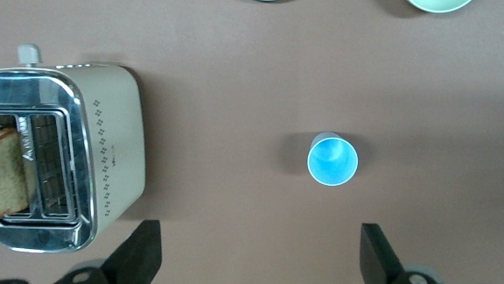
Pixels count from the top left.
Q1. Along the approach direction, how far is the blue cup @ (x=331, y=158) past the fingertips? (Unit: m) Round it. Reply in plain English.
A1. Along the tool axis, the blue cup @ (x=331, y=158) sits beyond the tool tip by 0.42 m.

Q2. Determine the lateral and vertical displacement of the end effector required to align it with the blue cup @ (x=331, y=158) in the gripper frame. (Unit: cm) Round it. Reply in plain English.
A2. The sideways and vertical offset from the gripper's axis to the blue cup @ (x=331, y=158) is 9 cm right and 5 cm down.

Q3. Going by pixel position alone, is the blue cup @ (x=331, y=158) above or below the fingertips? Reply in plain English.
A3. In the image, the blue cup @ (x=331, y=158) is above the fingertips.

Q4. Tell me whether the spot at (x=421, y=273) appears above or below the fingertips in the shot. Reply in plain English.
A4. The spot at (x=421, y=273) appears below the fingertips in the shot.

